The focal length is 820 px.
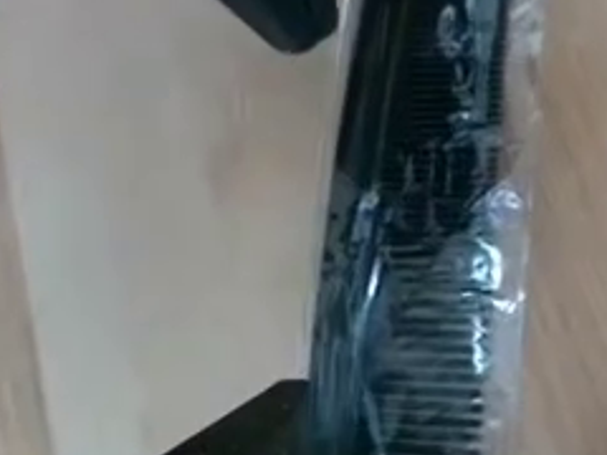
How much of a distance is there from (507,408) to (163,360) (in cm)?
6.4

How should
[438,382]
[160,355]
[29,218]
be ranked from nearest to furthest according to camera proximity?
1. [438,382]
2. [160,355]
3. [29,218]

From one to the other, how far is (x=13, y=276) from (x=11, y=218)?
0.042 ft

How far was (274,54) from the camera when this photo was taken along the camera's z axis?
0.538ft

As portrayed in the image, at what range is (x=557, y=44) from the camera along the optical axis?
14.1 cm

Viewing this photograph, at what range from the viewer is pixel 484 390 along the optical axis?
0.417 ft

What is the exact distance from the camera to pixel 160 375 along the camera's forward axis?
153mm

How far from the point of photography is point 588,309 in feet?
0.410

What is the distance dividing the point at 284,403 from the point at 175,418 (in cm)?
5.8

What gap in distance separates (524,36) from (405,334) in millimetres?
57

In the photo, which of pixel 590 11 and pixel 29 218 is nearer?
pixel 590 11

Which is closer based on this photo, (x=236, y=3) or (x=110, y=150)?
(x=236, y=3)

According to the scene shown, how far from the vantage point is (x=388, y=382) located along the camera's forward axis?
0.133 meters

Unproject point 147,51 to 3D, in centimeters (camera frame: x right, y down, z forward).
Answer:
(-3.1, -3.6, 17.7)

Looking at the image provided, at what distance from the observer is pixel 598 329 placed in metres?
0.123

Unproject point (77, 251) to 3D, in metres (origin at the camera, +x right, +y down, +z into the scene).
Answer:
(-0.044, 0.005, 0.169)

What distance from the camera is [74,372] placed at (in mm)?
160

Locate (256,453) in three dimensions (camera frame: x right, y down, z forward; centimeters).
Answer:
(-0.4, 2.3, 8.2)

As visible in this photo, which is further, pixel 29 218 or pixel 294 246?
pixel 29 218

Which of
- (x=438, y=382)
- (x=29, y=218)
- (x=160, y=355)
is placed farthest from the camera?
(x=29, y=218)

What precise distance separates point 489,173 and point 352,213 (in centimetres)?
2.5

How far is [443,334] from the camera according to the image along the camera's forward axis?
0.132 metres

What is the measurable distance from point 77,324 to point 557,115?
3.85 inches
